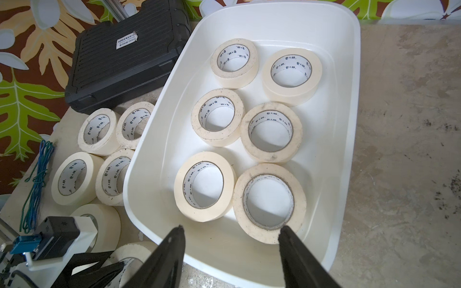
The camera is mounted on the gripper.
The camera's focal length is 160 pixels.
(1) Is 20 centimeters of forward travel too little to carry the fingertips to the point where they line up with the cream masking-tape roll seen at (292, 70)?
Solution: Yes
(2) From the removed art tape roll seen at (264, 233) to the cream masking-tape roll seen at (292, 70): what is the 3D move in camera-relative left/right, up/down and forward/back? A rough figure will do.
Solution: Right by 9 centimeters; up by 29 centimeters; forward by 13 centimeters
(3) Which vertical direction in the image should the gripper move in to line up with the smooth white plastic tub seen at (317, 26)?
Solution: Up
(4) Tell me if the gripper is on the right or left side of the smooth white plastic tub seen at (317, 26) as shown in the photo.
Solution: Left
